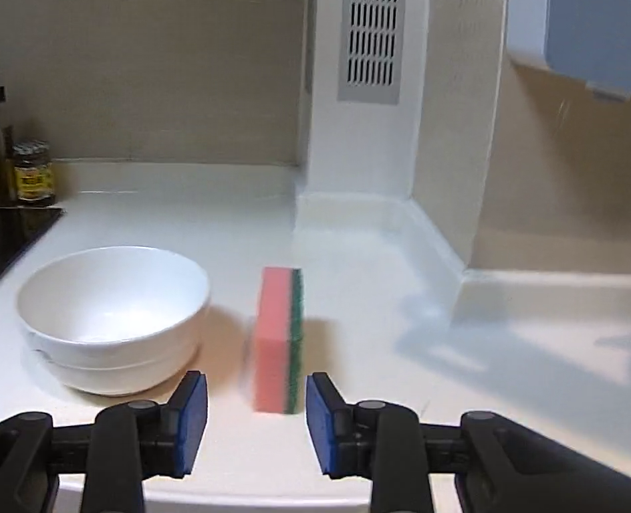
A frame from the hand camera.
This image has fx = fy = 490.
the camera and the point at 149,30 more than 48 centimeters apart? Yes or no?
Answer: yes
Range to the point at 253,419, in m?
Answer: 0.353
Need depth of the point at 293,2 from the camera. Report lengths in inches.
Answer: 27.0
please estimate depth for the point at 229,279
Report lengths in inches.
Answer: 21.5
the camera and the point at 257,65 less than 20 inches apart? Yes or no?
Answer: no
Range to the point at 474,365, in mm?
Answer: 435
